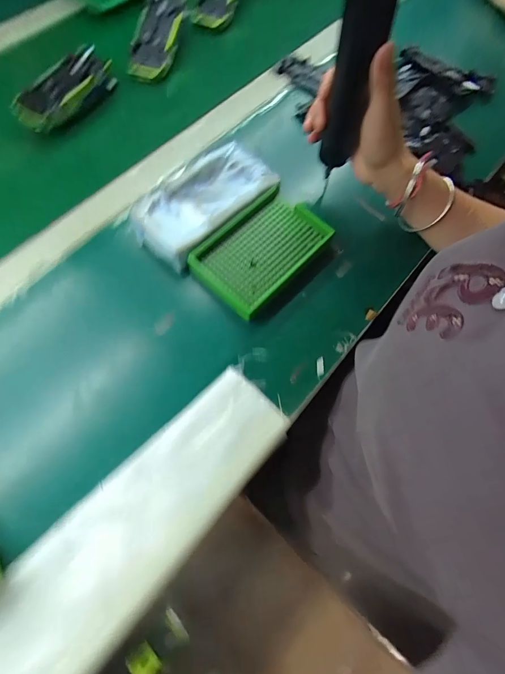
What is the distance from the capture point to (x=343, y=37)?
0.28 m

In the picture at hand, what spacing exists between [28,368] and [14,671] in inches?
11.45

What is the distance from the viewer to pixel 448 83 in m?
0.48

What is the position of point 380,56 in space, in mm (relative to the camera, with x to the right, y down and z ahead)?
(98, -216, 267)

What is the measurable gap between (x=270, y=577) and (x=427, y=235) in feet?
1.62

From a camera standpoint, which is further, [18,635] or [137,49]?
[137,49]

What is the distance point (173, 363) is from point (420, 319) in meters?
0.43

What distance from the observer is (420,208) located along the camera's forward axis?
1.190ft

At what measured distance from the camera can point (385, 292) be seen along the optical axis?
15.21 inches

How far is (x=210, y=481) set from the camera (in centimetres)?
30.9

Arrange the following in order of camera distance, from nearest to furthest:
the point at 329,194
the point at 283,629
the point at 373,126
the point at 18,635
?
the point at 18,635 → the point at 373,126 → the point at 329,194 → the point at 283,629

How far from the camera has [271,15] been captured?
646mm

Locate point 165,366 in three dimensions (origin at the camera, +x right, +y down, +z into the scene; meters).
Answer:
(-0.145, 0.050, 0.578)

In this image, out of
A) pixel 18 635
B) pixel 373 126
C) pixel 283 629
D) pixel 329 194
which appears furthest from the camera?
pixel 283 629

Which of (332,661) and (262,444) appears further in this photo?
(332,661)

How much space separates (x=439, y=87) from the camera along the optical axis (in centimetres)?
48.1

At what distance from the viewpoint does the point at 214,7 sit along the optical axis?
524 millimetres

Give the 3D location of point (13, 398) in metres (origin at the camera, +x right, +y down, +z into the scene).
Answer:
(-0.289, 0.074, 0.419)

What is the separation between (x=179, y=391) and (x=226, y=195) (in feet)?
1.11

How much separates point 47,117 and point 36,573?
49.0 cm

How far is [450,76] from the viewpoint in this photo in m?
0.49

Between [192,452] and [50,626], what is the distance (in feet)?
0.52

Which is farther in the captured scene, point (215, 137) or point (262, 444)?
point (215, 137)
